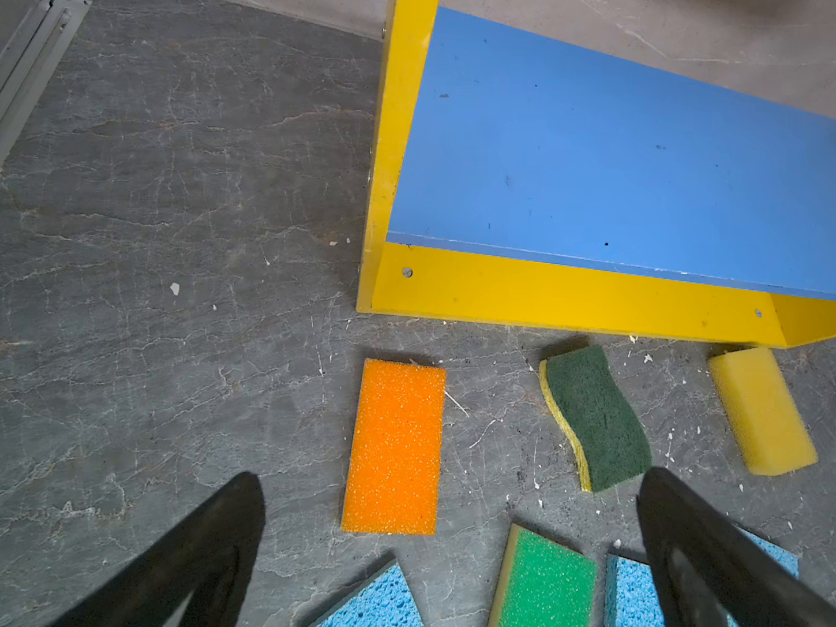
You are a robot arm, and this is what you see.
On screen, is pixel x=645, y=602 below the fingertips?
yes
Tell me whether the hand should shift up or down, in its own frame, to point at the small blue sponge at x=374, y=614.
down
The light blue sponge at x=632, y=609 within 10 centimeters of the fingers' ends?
no
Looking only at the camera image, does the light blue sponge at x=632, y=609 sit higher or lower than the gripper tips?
lower
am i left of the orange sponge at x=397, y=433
no
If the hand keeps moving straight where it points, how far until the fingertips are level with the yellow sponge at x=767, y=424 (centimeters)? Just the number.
22.2
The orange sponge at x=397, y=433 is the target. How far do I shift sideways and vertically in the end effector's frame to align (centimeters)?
left: 4.3; down: 14.9
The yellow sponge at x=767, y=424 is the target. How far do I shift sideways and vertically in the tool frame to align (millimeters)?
right: 315; down: 210
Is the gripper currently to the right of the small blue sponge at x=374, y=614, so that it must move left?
yes
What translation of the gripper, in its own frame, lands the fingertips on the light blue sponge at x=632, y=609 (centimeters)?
right: 14.1; down: 26.5; forward: 9.9
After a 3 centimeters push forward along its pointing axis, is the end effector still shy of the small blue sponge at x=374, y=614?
yes
